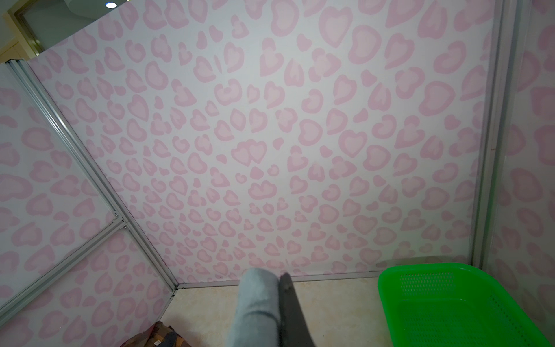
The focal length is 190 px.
Of the surface at x=89, y=313 and the surface at x=440, y=142, the one sitting further away is the surface at x=89, y=313.
In camera coordinates, the surface at x=338, y=113 has a depth of 514 mm.
The depth of the surface at x=302, y=63 is 484 mm.
The z-distance from the camera to the surface at x=451, y=303 is 532 mm.
The distance of the surface at x=84, y=73 from the surface at x=122, y=87 is about 122 mm.
The surface at x=122, y=87 is at a depth of 589 mm.
